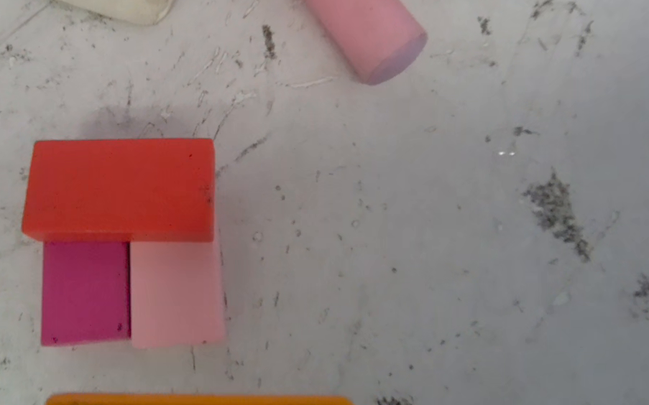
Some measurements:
i need the depth for point (441,324)
Answer:
17.8 cm
How far does point (426,104) lie from the point of view of this shot?
Answer:
19.8 cm
depth from camera for point (105,248)
Answer:
15.1 cm
Would you say point (144,100) or point (174,149) is farther from the camera?
Answer:
point (144,100)
